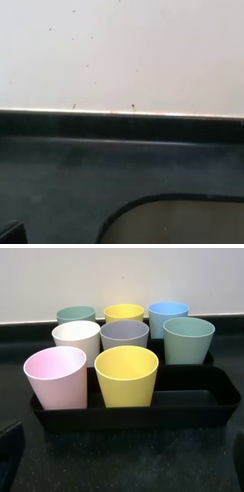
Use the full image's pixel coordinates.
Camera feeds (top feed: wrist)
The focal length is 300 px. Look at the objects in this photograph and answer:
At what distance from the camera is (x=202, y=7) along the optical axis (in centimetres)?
42.9

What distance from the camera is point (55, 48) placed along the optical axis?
0.501 m

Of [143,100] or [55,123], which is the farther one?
[55,123]

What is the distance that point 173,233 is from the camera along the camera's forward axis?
39.6 centimetres

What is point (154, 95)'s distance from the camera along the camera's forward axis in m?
0.493

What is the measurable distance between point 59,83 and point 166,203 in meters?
0.269

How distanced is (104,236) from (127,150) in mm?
181

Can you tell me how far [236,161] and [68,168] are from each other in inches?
9.99

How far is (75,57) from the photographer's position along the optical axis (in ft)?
1.636

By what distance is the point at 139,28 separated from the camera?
0.460 metres

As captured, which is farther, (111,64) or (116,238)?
(111,64)

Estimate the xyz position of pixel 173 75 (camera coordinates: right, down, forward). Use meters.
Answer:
(0.081, -0.073, 0.474)

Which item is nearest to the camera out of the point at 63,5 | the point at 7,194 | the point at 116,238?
the point at 116,238

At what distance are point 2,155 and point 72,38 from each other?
21.6cm

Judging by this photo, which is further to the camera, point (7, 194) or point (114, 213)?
point (7, 194)

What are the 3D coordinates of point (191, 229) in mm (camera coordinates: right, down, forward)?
(93, 145, 391)

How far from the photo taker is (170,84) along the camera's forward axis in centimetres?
48.1

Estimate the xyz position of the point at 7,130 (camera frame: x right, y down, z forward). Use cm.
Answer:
(-19.5, 1.6, 56.3)

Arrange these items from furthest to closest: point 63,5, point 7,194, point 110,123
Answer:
point 110,123, point 63,5, point 7,194

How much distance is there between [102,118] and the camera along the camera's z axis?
1.689 ft

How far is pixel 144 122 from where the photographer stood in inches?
19.72

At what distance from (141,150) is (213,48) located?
19.5 cm

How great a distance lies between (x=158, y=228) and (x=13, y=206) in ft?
0.599
